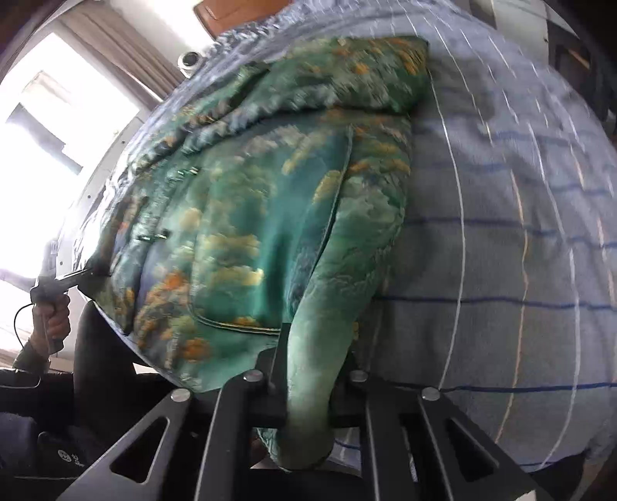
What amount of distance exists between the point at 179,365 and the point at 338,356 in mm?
135

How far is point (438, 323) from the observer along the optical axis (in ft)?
0.374

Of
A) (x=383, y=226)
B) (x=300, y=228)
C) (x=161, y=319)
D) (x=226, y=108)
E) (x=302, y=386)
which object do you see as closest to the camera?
(x=302, y=386)

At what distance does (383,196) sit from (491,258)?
8.0 cm

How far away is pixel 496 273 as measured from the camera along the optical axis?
0.354 ft

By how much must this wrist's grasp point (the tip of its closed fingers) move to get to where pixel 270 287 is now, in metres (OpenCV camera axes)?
(-0.020, -0.024, 0.006)

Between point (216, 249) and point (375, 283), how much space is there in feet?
0.376

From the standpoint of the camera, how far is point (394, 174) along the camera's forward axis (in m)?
0.127

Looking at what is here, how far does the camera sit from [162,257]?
0.672 ft

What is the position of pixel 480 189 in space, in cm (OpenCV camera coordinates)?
(12.7, -5.5, 12.8)

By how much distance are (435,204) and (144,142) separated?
0.877 meters

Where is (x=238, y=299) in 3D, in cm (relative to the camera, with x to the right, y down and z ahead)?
(-4.0, 2.0, 14.2)

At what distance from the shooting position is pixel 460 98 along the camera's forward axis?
0.538 ft

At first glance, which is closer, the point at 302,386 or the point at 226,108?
the point at 302,386

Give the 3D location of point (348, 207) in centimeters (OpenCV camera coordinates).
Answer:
(2.3, -3.0, 11.4)

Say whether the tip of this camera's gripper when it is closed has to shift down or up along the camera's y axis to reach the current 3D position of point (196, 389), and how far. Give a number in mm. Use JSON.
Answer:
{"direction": "down", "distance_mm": 49}

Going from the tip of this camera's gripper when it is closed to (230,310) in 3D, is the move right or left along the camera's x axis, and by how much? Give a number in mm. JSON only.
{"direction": "left", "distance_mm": 47}

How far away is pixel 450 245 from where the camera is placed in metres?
0.125

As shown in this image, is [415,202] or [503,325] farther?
[415,202]

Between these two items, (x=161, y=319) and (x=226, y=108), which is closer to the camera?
(x=161, y=319)

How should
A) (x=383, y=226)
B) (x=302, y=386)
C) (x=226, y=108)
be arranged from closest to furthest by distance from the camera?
(x=302, y=386) → (x=383, y=226) → (x=226, y=108)

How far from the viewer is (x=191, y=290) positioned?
0.556ft

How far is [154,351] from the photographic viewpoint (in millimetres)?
173

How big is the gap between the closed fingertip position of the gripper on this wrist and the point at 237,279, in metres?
0.055

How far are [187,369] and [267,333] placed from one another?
0.257 feet

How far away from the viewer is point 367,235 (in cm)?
10.6

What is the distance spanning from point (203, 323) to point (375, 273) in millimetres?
119
